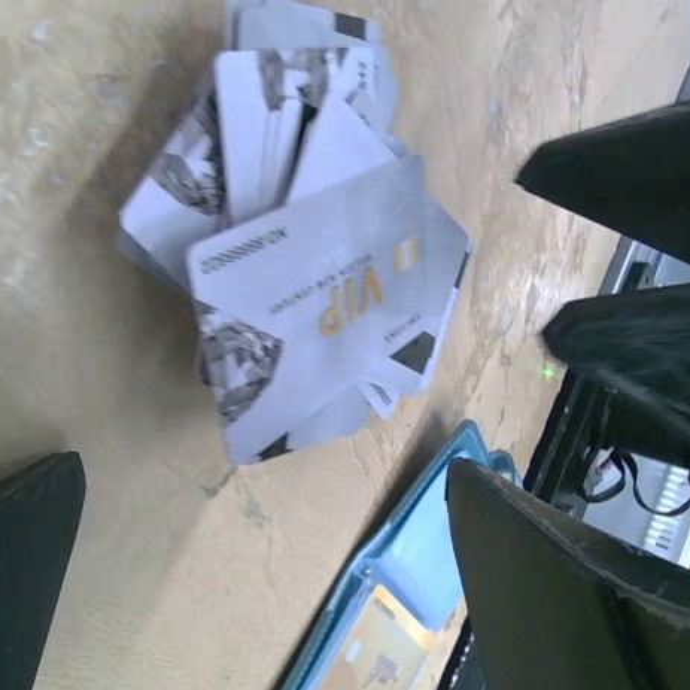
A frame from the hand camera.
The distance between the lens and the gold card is 27.6 cm.
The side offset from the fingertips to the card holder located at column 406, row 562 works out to 5.5 cm to the right.
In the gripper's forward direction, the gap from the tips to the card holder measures 3.8 cm.
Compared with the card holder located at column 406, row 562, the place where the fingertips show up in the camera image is higher.
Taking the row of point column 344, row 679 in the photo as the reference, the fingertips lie above it.
